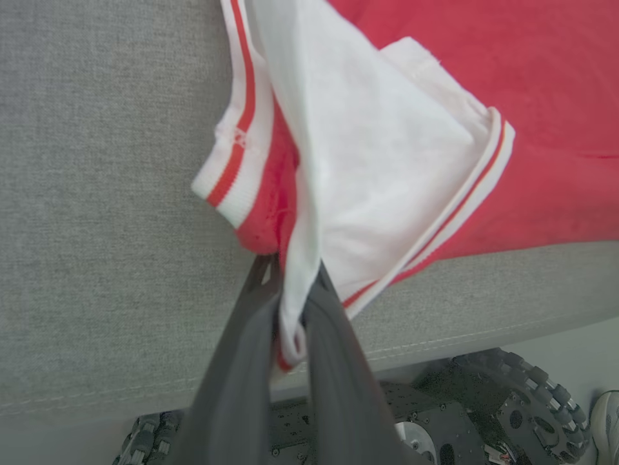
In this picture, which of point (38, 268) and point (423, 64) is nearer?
point (38, 268)

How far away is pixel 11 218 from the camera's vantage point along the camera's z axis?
113 mm

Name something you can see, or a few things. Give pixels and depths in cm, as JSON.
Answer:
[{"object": "white sleeve", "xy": [373, 167], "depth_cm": 10.7}]

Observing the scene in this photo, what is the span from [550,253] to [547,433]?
0.368m

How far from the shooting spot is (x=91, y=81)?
0.124m

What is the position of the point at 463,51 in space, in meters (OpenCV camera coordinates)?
(0.098, -0.115, 0.204)

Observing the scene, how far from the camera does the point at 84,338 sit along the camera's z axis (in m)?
0.126

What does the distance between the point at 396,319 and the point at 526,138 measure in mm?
157

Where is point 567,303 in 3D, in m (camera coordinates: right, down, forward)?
(0.192, 0.053, 0.250)

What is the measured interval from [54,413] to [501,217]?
0.258 metres

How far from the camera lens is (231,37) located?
0.141m

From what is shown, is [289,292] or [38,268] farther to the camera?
[38,268]

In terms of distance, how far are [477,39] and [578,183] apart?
12.0 centimetres

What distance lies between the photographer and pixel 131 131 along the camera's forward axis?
130 mm

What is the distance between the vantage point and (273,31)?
85mm

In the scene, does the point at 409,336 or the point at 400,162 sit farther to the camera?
the point at 409,336

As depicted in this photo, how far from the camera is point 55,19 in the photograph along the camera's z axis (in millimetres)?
119

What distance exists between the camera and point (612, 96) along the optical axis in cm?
26.7
